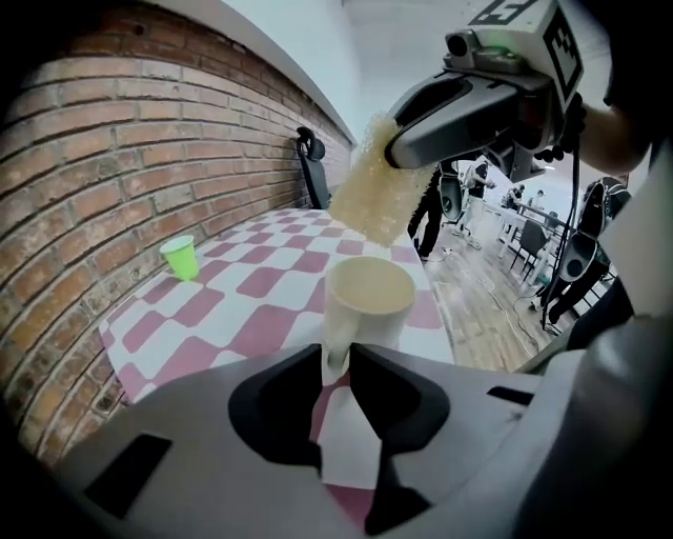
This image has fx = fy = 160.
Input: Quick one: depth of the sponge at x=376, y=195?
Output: 4.7 inches
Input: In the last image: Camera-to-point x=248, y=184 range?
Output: 21.7 inches
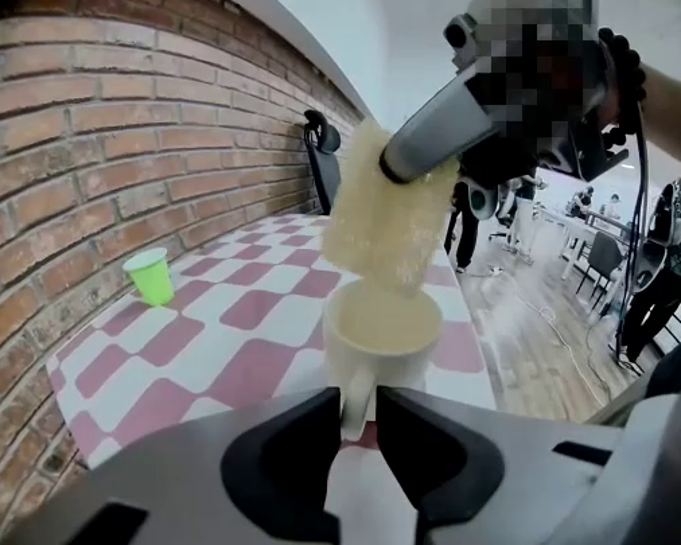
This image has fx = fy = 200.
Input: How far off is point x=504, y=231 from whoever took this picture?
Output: 126.8 inches
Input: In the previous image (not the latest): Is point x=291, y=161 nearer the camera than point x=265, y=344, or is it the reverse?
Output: point x=265, y=344
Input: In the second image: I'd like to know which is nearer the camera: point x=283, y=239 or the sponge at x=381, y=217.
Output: the sponge at x=381, y=217
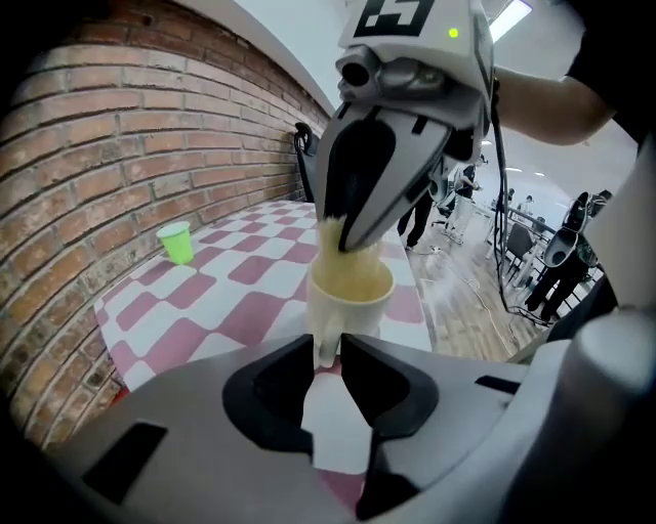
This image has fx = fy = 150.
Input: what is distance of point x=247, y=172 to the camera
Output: 22.1 inches
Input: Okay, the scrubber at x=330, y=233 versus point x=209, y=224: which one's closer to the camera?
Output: the scrubber at x=330, y=233
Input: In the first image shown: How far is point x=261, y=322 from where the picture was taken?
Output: 8.0 inches
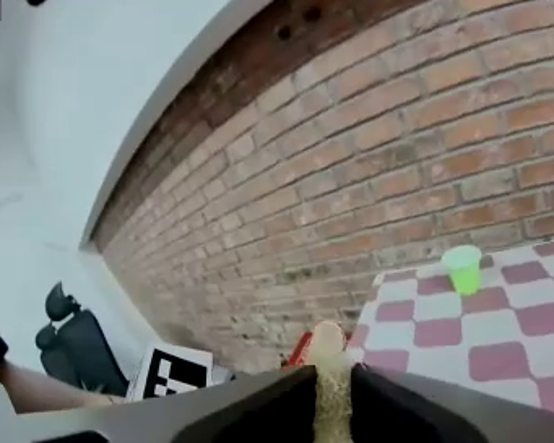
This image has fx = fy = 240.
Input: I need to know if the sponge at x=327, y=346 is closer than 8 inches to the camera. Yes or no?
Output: yes
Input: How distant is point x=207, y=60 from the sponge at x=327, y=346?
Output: 31.2 inches
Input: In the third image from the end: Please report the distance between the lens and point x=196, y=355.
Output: 8.0 inches
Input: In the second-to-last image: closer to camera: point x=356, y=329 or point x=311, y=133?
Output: point x=356, y=329
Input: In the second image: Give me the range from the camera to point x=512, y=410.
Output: 28.4 inches
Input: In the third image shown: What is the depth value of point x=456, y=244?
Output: 101.8 inches
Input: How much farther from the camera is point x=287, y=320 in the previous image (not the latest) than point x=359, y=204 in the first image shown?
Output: 2.9 inches
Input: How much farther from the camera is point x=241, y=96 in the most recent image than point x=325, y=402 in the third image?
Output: 20.8 inches
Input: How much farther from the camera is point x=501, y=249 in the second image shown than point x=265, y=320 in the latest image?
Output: 71.0 inches
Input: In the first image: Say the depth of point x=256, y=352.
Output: 6.5 inches
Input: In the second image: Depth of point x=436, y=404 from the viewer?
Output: 3.0 inches
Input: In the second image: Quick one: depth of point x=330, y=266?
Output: 15.9 inches
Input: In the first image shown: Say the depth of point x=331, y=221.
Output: 23.2 inches
